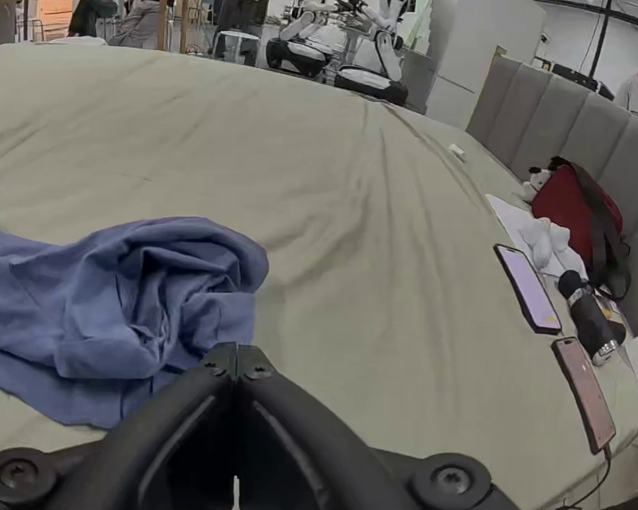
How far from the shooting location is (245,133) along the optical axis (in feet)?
1.540

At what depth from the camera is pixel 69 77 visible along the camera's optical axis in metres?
0.466

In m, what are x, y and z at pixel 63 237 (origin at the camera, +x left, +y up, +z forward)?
(0.217, 0.008, 0.207)

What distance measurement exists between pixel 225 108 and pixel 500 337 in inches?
22.75

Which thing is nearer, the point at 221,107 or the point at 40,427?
the point at 40,427

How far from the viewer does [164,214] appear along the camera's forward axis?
0.902 feet

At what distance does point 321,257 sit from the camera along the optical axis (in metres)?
0.311

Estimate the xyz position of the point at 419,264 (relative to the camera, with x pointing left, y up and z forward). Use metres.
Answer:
(-0.117, -0.013, 0.358)

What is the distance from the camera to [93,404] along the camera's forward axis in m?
0.138

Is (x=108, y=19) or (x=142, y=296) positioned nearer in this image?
(x=142, y=296)

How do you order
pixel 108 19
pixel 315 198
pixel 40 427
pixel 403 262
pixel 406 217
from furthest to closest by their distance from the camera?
pixel 108 19 → pixel 406 217 → pixel 315 198 → pixel 403 262 → pixel 40 427

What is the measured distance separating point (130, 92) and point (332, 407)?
2.059ft

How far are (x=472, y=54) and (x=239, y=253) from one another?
333.3 centimetres

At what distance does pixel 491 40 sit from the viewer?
233.0 cm

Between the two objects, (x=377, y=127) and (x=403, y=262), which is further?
(x=377, y=127)

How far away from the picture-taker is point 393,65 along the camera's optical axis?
8.529ft

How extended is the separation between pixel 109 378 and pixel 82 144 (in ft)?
1.089

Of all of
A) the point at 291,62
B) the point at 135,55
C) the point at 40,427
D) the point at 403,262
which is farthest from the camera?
the point at 291,62

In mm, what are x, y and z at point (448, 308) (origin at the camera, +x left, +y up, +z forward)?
(-139, -59, 320)

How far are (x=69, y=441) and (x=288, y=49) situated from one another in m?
3.737

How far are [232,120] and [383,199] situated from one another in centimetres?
29.0

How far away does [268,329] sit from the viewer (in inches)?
9.12

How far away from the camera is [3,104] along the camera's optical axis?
310mm
